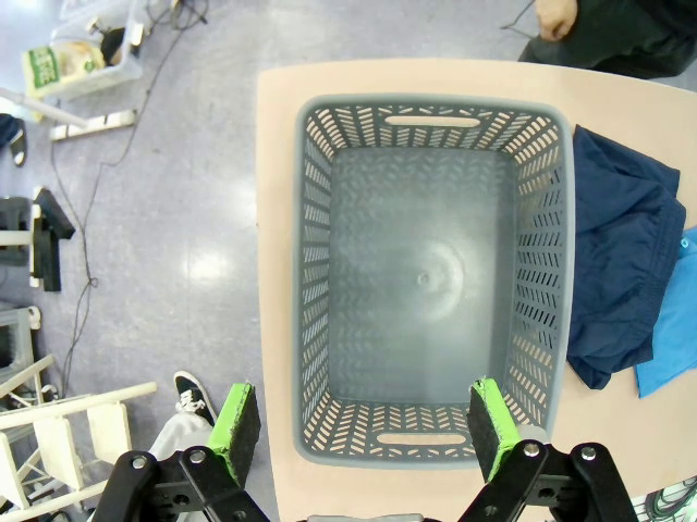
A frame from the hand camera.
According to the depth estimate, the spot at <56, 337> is 1.42 m from the camera.
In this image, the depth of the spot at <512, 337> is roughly 0.40 m.
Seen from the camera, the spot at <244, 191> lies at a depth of 1.29 m.
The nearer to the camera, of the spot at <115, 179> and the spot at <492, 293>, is the spot at <492, 293>.
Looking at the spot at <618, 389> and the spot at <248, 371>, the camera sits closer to the spot at <618, 389>.
